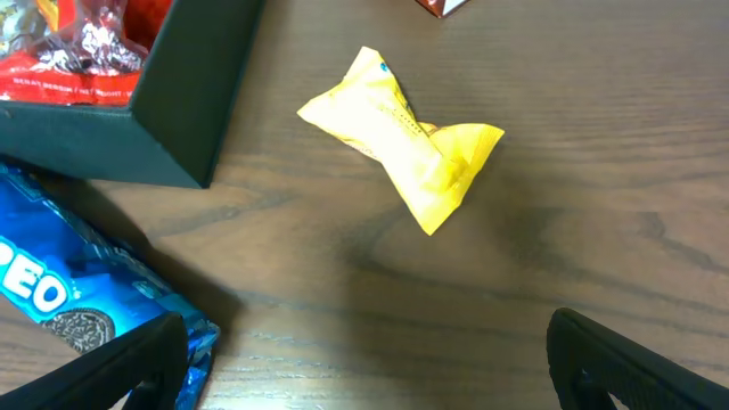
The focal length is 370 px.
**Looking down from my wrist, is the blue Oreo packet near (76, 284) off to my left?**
yes

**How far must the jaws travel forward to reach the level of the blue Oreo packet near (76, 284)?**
approximately 6.3 centimeters

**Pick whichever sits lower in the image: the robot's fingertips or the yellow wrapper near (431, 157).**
the robot's fingertips

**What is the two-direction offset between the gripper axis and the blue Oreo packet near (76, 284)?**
12.9 centimeters to the left / 3.1 centimeters down

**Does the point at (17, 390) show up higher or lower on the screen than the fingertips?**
lower

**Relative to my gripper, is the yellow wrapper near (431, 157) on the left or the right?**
right

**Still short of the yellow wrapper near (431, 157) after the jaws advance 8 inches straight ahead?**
no

